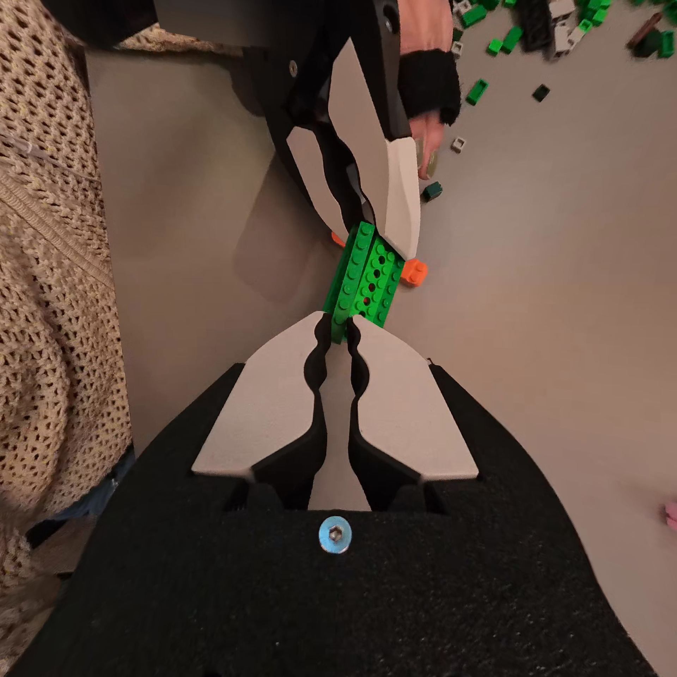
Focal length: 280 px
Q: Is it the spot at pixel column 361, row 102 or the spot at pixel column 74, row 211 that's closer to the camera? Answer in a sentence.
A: It's the spot at pixel column 361, row 102.
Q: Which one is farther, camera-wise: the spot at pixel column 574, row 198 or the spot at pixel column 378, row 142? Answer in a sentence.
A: That's the spot at pixel column 574, row 198.
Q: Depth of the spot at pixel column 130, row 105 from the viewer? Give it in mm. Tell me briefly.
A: 211 mm or so.
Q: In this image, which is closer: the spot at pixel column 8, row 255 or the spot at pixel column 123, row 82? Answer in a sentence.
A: It's the spot at pixel column 8, row 255.
